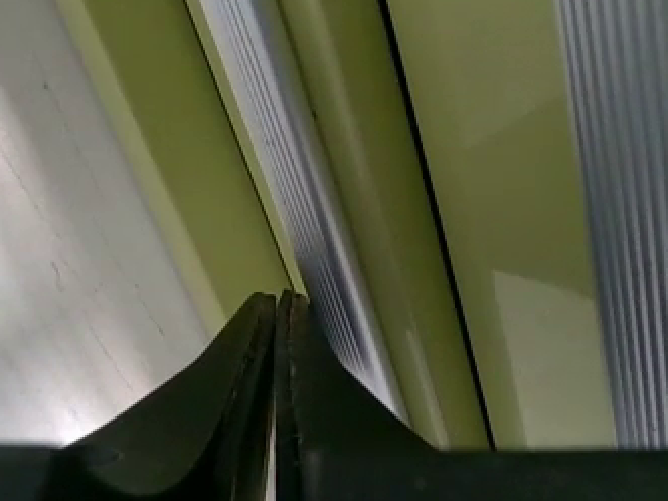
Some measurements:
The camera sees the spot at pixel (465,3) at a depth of 84 mm.
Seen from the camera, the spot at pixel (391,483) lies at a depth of 33 mm.
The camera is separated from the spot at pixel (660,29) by 61 mm.
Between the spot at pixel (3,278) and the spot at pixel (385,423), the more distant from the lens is the spot at pixel (3,278).
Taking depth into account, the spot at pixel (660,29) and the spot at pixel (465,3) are 27 mm apart.
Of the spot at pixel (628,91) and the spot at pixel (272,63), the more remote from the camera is the spot at pixel (272,63).
